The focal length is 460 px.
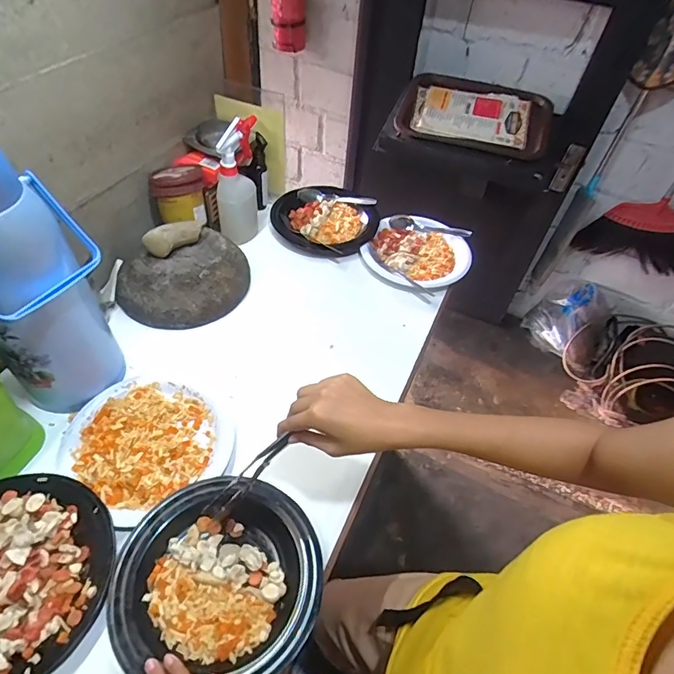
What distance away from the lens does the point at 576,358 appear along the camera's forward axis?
1768mm

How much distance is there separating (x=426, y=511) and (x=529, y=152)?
1090mm

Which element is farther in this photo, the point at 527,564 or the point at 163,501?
the point at 163,501

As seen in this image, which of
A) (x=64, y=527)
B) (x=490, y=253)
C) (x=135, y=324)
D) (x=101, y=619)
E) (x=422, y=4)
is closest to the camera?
(x=101, y=619)

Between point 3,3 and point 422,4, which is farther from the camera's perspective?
point 422,4

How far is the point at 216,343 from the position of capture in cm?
75.5

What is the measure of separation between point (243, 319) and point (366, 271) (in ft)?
0.84

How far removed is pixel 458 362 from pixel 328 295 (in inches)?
43.74

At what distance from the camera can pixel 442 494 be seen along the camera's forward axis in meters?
1.45

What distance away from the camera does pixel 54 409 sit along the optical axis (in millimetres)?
655

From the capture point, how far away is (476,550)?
1.40 m

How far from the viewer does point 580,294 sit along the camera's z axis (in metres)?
1.67

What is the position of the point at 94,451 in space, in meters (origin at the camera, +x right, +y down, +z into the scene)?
(-0.321, 0.152, 0.602)

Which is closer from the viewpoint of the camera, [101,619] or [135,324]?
[101,619]

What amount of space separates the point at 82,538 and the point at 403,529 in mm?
1070

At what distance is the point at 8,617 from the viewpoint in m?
0.47

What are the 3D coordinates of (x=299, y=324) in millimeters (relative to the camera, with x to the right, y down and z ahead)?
(-72, -23, 859)

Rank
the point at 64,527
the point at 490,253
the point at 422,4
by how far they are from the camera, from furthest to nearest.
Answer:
1. the point at 490,253
2. the point at 422,4
3. the point at 64,527

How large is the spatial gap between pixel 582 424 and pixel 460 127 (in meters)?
1.09

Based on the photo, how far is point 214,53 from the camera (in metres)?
0.84

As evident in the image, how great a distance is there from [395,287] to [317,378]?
23.4 cm

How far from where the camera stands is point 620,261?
1.61m

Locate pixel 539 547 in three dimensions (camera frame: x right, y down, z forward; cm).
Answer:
(12.6, 13.1, 28.3)
